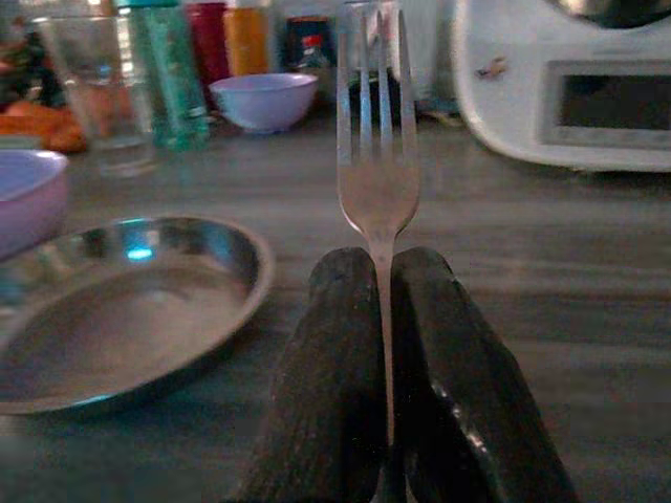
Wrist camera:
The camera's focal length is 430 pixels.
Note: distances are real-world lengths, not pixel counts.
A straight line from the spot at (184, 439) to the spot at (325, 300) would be 112 millimetres long.
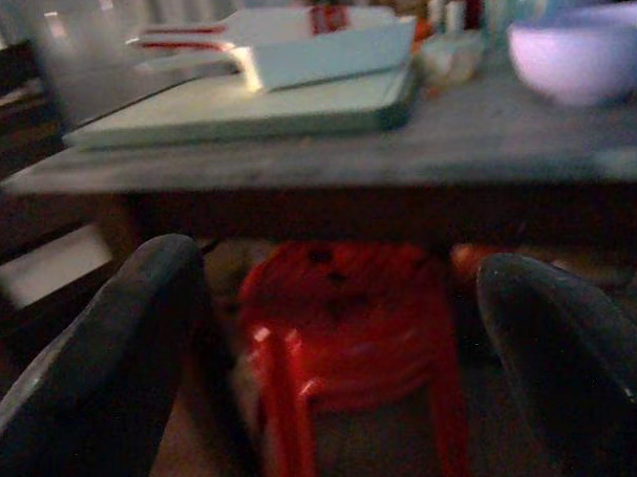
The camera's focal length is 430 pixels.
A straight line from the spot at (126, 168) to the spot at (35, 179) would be 104 millimetres long.
